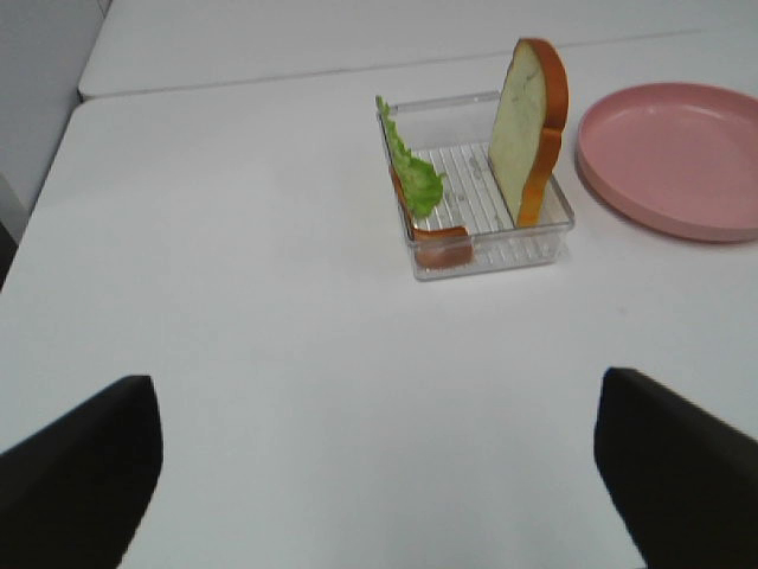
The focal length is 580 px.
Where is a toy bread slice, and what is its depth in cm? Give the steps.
Pixel: (533, 109)
Edges: (510, 211), (547, 43)
Size in pixels = sqrt((547 - 510)^2 + (211 - 43)^2) = 172 px
True size: about 14.1 cm
Distance = focal length * true size / size in pixels = 580 * 14.1 / 172 = 47.5 cm
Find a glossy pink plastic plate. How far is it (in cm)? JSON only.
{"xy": [667, 151], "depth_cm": 57.7}
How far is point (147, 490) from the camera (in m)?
0.114
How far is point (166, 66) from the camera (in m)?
0.737
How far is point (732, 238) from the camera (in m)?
0.487
